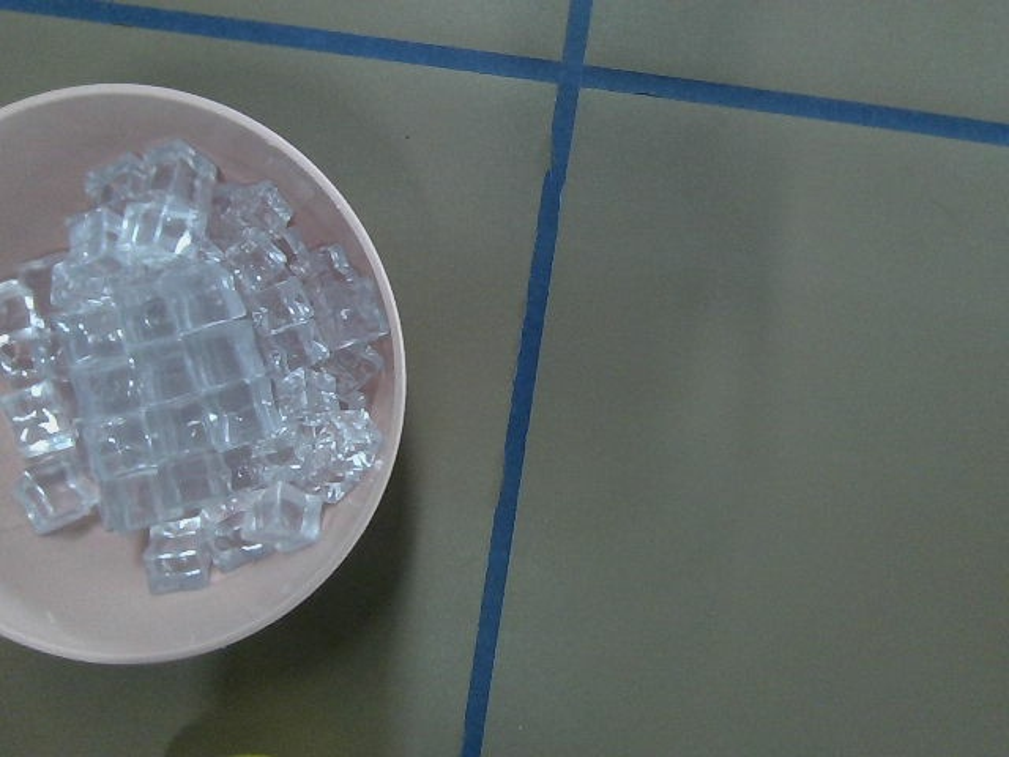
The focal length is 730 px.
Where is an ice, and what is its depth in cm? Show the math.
Location: (177, 552)
Endpoints: (170, 522), (183, 589)
Size in the image = sqrt((183 - 170)^2 + (589 - 522)^2) = 68 px
Actual size ≈ 2.8 cm
Depth = focal length * actual size / size in the image = 730 * 2.8 / 68 = 30.1 cm
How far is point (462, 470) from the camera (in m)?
0.35
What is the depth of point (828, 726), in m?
0.35
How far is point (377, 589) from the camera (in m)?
0.35
